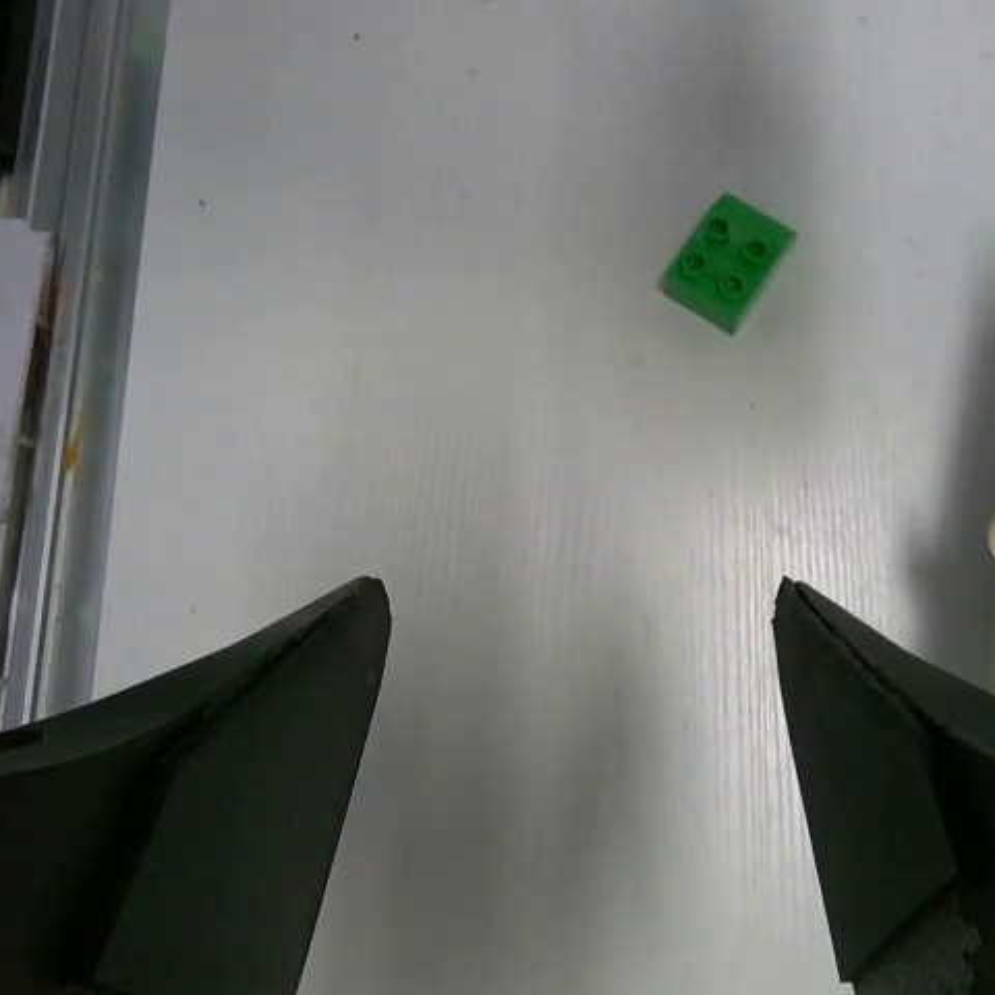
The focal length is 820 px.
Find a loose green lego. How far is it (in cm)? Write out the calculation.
Location: (728, 262)
Edges: (694, 311), (758, 210)
Size in the image = √((758 − 694)² + (311 − 210)²) = 120 px
True size ≈ 4.4 cm
Depth = focal length × true size / size in the image = 820 × 4.4 / 120 = 30.1 cm
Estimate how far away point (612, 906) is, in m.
0.281
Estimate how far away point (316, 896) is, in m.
0.116
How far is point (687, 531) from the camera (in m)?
0.300
